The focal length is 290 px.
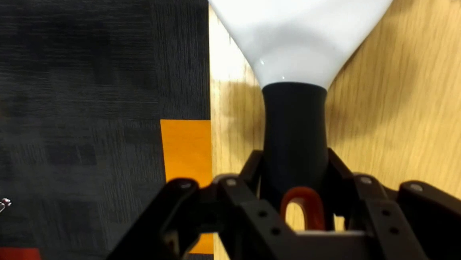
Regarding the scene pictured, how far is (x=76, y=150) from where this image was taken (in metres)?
1.16

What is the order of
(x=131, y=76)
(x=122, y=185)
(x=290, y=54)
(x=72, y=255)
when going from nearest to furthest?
(x=290, y=54) < (x=131, y=76) < (x=122, y=185) < (x=72, y=255)

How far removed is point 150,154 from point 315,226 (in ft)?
3.50

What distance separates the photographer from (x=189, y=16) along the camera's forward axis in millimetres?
955

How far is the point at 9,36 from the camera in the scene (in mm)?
1022

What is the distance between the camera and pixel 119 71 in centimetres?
103.4

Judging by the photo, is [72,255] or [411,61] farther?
[72,255]

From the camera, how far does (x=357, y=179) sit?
0.12 meters

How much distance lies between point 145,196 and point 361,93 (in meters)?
1.09

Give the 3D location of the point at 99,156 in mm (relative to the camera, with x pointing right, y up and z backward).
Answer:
(-512, -103, -1157)

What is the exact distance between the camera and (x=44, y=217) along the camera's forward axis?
1283 millimetres

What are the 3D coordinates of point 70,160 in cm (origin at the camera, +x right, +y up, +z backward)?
(-63.6, -12.2, -117.4)

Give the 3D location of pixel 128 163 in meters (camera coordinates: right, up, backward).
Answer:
(-0.401, -0.131, -1.158)

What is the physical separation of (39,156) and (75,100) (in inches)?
11.92

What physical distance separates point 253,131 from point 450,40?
183mm

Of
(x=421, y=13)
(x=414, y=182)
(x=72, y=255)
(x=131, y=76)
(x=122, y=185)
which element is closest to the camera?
(x=414, y=182)

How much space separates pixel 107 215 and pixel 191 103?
0.63 meters

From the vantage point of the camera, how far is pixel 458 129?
267 millimetres

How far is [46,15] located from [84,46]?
0.482ft

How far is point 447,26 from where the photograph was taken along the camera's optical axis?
0.788 feet

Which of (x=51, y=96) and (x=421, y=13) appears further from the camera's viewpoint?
(x=51, y=96)

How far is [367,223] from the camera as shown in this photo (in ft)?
0.30
